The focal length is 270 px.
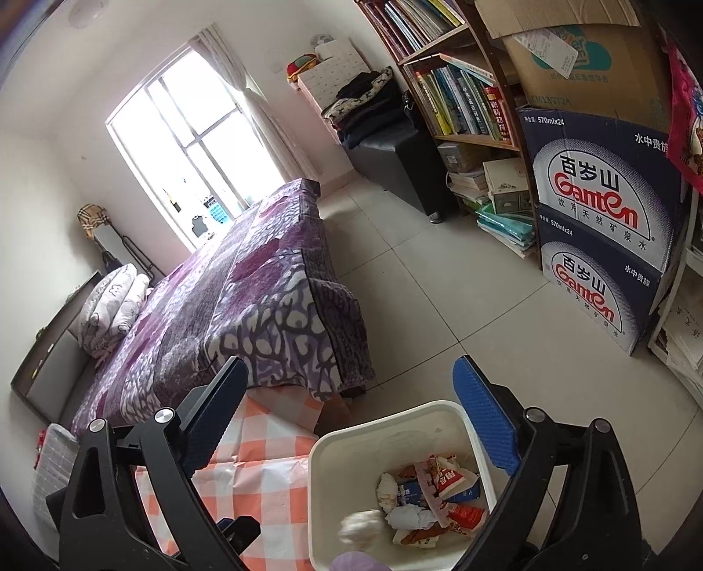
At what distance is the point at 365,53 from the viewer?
133.5cm

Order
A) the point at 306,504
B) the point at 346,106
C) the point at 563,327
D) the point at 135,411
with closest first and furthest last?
the point at 306,504
the point at 563,327
the point at 135,411
the point at 346,106

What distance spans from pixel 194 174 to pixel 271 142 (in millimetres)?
894

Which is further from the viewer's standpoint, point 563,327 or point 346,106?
point 346,106

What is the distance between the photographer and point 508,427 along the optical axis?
0.065 m

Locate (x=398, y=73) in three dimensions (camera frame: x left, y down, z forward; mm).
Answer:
(-271, -1237, 1191)

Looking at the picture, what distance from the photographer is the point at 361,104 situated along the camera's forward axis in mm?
1351

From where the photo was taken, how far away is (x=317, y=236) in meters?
0.811

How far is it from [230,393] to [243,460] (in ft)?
1.327

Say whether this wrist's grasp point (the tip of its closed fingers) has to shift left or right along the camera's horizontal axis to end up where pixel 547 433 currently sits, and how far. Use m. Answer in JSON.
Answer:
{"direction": "right", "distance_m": 0.058}

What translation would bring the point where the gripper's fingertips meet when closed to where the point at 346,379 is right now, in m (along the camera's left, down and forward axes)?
(0.011, 0.154, 0.406)

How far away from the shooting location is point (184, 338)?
2.067 ft

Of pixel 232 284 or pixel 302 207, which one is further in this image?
pixel 302 207

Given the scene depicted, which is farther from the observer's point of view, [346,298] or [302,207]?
[302,207]

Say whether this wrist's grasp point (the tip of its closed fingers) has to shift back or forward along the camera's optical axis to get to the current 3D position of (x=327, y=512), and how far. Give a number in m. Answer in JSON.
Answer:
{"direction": "forward", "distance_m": 0.144}

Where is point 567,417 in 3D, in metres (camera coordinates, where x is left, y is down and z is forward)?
(-0.433, 0.264, 0.366)

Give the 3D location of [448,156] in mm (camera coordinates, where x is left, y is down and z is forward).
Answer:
(-344, -463, 841)

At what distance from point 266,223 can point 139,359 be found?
752 millimetres

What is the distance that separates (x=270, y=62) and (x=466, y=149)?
2.023m

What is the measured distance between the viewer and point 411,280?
3.089 ft

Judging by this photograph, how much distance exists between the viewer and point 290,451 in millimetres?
371

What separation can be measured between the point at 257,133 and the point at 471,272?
2096 millimetres

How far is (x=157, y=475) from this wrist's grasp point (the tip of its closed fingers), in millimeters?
101

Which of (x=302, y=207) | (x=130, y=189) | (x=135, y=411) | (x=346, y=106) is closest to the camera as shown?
(x=135, y=411)

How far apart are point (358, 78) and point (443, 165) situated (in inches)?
41.09

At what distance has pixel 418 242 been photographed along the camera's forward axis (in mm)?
1089

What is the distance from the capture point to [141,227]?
2125 mm
